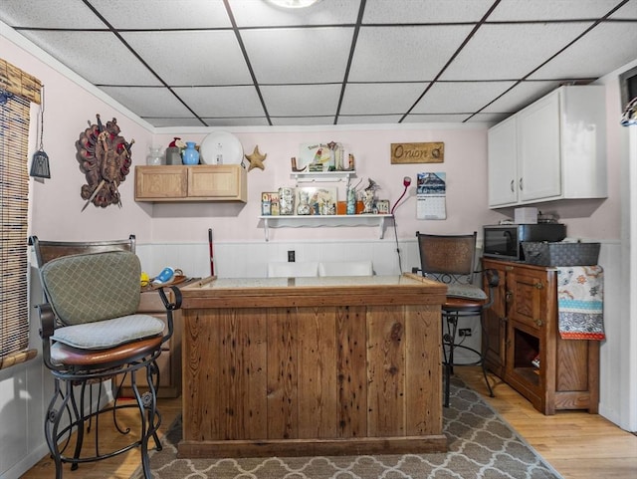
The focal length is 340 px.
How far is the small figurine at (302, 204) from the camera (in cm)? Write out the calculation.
Opposite edges: (303, 190), (303, 215)
Real size ≈ 26.4 cm
Size in pixels = 215 − 190 = 25 px
Depth = focal length × real size ÷ size in pixels = 340 × 26.4 ÷ 25 = 359.0 cm
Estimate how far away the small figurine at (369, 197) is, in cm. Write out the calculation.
Opposite edges: (371, 178), (367, 213)
Real size ≈ 36.2 cm
Size in pixels = √((371 − 367)² + (213 − 178)²) = 35 px
Depth = focal length × real size ÷ size in pixels = 340 × 36.2 ÷ 35 = 351.7 cm
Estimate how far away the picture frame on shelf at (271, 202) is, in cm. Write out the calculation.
Opposite edges: (270, 191), (270, 215)
Real size ≈ 25.0 cm
Size in pixels = 215 − 191 = 24 px
Depth = focal length × real size ÷ size in pixels = 340 × 25.0 ÷ 24 = 354.2 cm
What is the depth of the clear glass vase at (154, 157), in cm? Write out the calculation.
Opposite edges: (154, 146), (154, 165)
Real size ≈ 19.5 cm
Size in pixels = 165 − 146 = 19 px
Depth = focal length × real size ÷ size in pixels = 340 × 19.5 ÷ 19 = 348.9 cm
